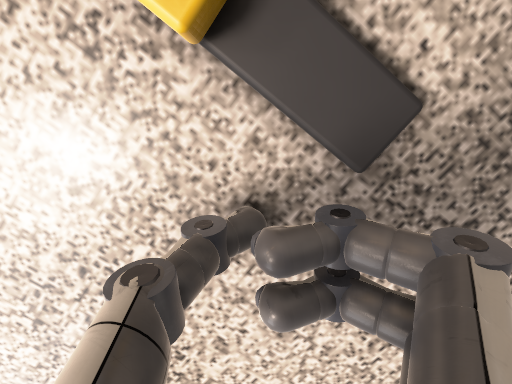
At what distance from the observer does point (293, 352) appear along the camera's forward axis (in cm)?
16.2

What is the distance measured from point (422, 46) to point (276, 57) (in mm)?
61

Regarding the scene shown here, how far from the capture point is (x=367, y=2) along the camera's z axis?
105 mm

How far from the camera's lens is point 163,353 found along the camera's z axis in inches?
2.53

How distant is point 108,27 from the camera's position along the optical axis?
108mm

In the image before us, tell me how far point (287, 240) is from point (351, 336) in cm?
11.5

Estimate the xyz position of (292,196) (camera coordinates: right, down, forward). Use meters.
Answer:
(0.017, 0.002, 0.131)

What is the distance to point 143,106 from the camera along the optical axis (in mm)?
118

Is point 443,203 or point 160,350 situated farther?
point 443,203

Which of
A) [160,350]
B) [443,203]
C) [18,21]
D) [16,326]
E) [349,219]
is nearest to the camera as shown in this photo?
[160,350]

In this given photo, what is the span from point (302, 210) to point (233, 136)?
0.048 meters

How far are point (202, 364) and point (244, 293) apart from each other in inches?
2.28

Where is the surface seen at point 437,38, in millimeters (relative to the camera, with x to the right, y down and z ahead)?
(72, -61, 109)

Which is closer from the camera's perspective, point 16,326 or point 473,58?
point 473,58

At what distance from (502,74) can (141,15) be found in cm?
14.8

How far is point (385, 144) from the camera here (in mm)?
109

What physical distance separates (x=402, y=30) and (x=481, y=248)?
3.46 inches

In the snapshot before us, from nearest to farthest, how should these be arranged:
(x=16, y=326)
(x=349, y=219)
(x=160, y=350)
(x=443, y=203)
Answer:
(x=160, y=350)
(x=349, y=219)
(x=443, y=203)
(x=16, y=326)

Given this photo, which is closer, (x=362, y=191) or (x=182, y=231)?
(x=182, y=231)

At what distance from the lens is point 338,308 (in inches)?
3.72

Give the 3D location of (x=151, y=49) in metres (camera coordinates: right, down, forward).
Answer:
(-0.042, -0.057, 0.110)

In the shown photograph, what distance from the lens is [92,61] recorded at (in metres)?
0.112

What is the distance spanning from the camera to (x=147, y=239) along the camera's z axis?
0.138 metres
